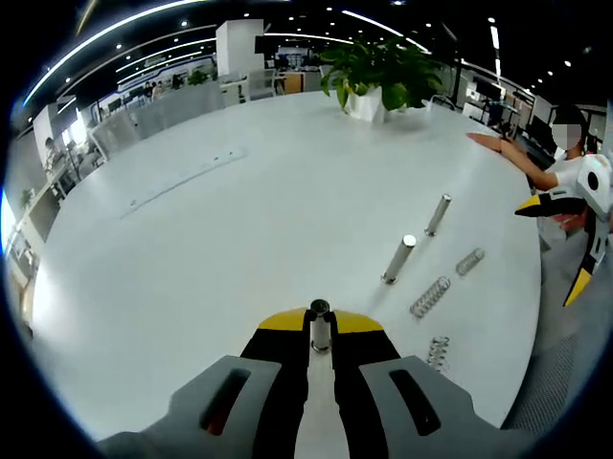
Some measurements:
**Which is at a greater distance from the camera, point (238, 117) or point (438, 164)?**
Point (238, 117) sits farther back.

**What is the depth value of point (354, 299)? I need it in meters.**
Approximately 0.174m.

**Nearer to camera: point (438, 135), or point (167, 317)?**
Point (167, 317) sits closer.

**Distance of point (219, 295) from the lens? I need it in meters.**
0.173m or so.

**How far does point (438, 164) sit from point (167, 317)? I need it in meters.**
I get 0.532m.

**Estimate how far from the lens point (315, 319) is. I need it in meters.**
It's 0.116m away.

